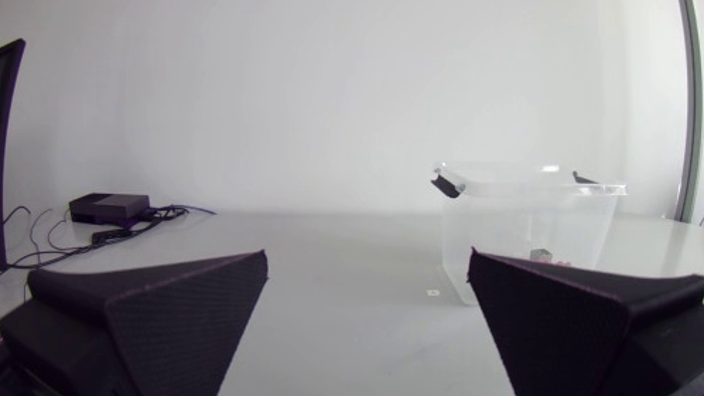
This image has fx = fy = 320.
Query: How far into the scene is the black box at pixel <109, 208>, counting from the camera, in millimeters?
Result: 642mm
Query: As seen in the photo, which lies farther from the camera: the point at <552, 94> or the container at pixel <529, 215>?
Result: the point at <552, 94>
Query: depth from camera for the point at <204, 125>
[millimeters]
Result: 767mm
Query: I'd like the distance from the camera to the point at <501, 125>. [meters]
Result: 0.777m
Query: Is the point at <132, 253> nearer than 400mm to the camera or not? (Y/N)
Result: N
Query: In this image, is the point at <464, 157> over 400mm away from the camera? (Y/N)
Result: Y
